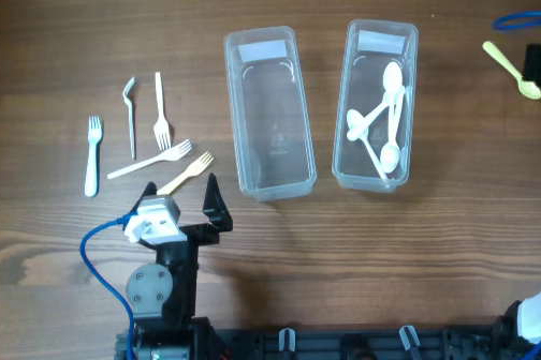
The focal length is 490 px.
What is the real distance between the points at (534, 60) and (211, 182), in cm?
57.4
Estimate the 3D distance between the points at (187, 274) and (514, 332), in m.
0.46
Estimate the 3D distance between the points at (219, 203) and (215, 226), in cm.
3.7
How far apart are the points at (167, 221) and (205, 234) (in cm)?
5.7
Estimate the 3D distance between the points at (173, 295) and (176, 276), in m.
0.02
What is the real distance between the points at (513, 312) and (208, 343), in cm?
44.1
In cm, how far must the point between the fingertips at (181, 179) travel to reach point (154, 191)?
5.0
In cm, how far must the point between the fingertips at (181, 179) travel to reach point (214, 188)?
5.5
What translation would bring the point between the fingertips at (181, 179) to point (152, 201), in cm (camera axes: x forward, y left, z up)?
0.2, 4.5, -3.5
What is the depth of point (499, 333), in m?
0.71
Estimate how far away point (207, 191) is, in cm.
71.6
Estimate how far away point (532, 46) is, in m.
0.83
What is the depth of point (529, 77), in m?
0.86
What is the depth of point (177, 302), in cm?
62.2
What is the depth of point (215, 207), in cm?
69.0
